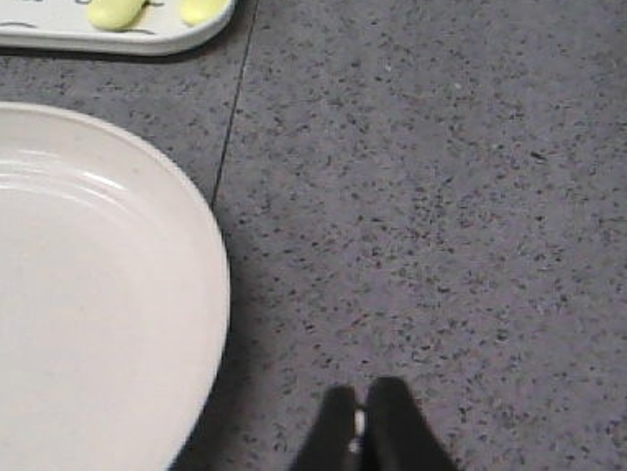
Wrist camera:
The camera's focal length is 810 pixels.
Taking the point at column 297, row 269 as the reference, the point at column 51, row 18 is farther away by 10 cm.
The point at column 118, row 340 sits 26 cm from the camera.
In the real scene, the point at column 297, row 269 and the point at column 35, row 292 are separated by 9 cm, point to point.
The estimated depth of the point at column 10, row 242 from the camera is 29 cm.
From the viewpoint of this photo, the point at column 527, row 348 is 26 cm away.
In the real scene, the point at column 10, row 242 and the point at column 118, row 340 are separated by 6 cm, point to point.
